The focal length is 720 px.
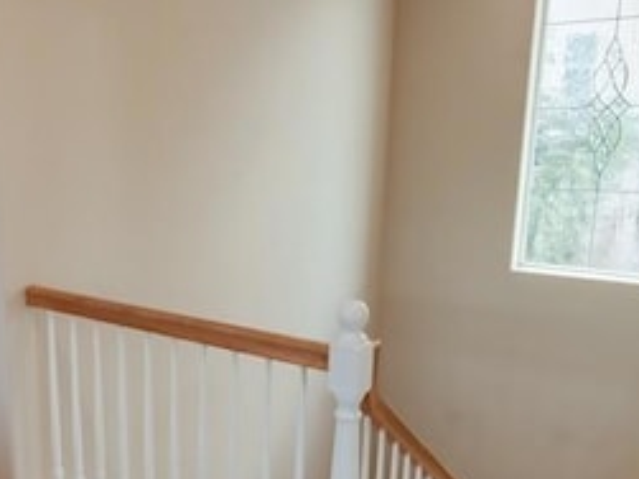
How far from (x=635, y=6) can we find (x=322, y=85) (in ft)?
5.28

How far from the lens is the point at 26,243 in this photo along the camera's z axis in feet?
7.21

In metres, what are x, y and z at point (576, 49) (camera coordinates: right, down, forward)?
(1.30, -0.99, 4.21)

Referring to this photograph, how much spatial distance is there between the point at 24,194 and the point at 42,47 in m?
0.46

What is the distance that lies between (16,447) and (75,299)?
59cm

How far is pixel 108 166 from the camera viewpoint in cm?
248

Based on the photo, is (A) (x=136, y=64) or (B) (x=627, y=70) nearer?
(A) (x=136, y=64)

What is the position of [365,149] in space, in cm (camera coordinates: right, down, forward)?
(23, -51, 435)

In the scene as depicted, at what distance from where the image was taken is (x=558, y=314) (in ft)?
14.1

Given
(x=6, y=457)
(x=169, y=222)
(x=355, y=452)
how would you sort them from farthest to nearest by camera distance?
(x=169, y=222) → (x=6, y=457) → (x=355, y=452)

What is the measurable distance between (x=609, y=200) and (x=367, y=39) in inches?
61.3

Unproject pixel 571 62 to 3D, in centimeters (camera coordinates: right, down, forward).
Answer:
(129, -92, 423)

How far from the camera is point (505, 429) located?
4508 millimetres

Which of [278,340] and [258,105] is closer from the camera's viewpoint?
[278,340]

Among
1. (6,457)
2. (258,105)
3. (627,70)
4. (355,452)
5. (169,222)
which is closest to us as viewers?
(355,452)

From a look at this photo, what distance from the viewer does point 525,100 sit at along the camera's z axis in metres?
4.26

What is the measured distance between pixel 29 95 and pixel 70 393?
1.01 metres

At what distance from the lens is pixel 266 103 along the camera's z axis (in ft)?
11.0

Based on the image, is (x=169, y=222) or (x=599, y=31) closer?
(x=169, y=222)

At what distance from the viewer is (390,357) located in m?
4.87

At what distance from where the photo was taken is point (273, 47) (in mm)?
3361

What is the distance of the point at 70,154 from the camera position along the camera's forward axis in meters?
2.31

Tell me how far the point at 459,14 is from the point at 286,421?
2.46 metres
